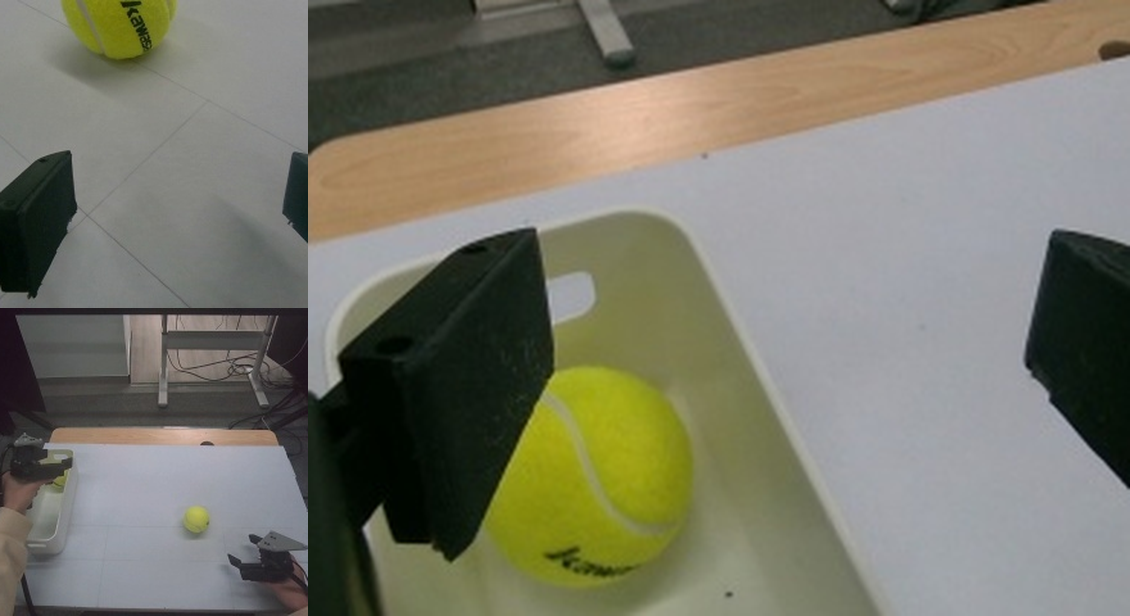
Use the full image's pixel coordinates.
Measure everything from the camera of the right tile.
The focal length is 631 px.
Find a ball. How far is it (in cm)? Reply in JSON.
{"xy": [610, 481], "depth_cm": 18.0}
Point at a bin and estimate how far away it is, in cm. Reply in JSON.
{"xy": [775, 464], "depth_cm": 16.6}
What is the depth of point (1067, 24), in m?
0.490
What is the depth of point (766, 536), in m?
0.197
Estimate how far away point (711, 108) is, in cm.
39.8
